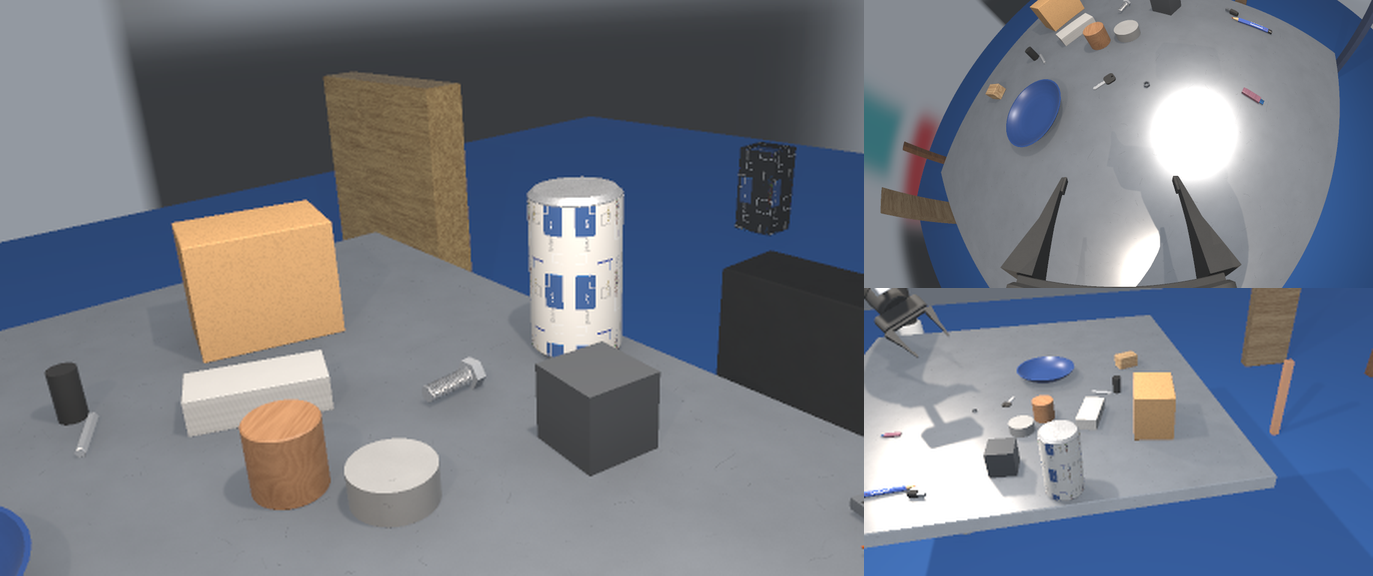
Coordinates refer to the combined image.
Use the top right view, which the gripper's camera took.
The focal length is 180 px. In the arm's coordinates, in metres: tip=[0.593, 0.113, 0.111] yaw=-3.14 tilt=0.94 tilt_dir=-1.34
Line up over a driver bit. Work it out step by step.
Driver bit: pixel (1042, 59)
Spot straight below the gripper: (1144, 189)
Error right in the image ≈ -0.230 m
Error up in the image ≈ 0.311 m
Image right, in the arm's axes = (cos(yaw), sin(yaw)) = (cos(-3.14), sin(-3.14)) = (-1.000, -0.002)
Image up, in the arm's axes = (-sin(yaw), cos(yaw)) = (0.002, -1.000)
Move = error right · image right + error up · image up = -0.230 · (-1.000, -0.002) + 0.311 · (0.002, -1.000) = (0.231, -0.311) m
New position = tip + move = (0.593, 0.113) + (0.231, -0.311) = (0.824, -0.198) m
Distance to move = √(0.231² + (-0.311)²) = 0.387 m
Lined up before the move (within 0.02 m)? 0.387 ≥ 0.02, so no
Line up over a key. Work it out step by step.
Key: pixel (1106, 80)
Spot straight below the gripper: (1144, 189)
Error right in the image ≈ -0.055 m
Error up in the image ≈ 0.187 m
Image right, in the arm's axes = (cos(yaw), sin(yaw)) = (cos(-3.14), sin(-3.14)) = (-1.000, -0.002)
Image up, in the arm's axes = (-sin(yaw), cos(yaw)) = (0.002, -1.000)
Move = error right · image right + error up · image up = -0.055 · (-1.000, -0.002) + 0.187 · (0.002, -1.000) = (0.055, -0.187) m
New position = tip + move = (0.593, 0.113) + (0.055, -0.187) = (0.648, -0.074) m
Distance to move = √(0.055² + (-0.187)²) = 0.195 m
Lined up before the move (within 0.02 m)? 0.195 ≥ 0.02, so no
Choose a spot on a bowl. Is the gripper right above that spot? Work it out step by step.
Bowl: pixel (1033, 113)
Spot straight below the gripper: (1144, 189)
Error right in the image ≈ -0.217 m
Error up in the image ≈ 0.154 m
Image right, in the arm's axes = (cos(yaw), sin(yaw)) = (cos(-3.14), sin(-3.14)) = (-1.000, -0.002)
Image up, in the arm's axes = (-sin(yaw), cos(yaw)) = (0.002, -1.000)
Move = error right · image right + error up · image up = -0.217 · (-1.000, -0.002) + 0.154 · (0.002, -1.000) = (0.217, -0.154) m
New position = tip + move = (0.593, 0.113) + (0.217, -0.154) = (0.810, -0.041) m
Distance to move = √(0.217² + (-0.154)²) = 0.266 m
Lined up (within 0.02 m)? 0.266 ≥ 0.02, so no
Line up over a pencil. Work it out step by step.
Pencil: pixel (1253, 25)
Spot straight below the gripper: (1144, 189)
Error right in the image ≈ 0.261 m
Error up in the image ≈ 0.290 m
Image right, in the arm's axes = (cos(yaw), sin(yaw)) = (cos(-3.14), sin(-3.14)) = (-1.000, -0.002)
Image up, in the arm's axes = (-sin(yaw), cos(yaw)) = (0.002, -1.000)
Move = error right · image right + error up · image up = 0.261 · (-1.000, -0.002) + 0.290 · (0.002, -1.000) = (-0.260, -0.291) m
New position = tip + move = (0.593, 0.113) + (-0.260, -0.291) = (0.333, -0.178) m
Distance to move = √((-0.260)² + (-0.291)²) = 0.390 m
Lined up before the move (within 0.02 m)? 0.390 ≥ 0.02, so no
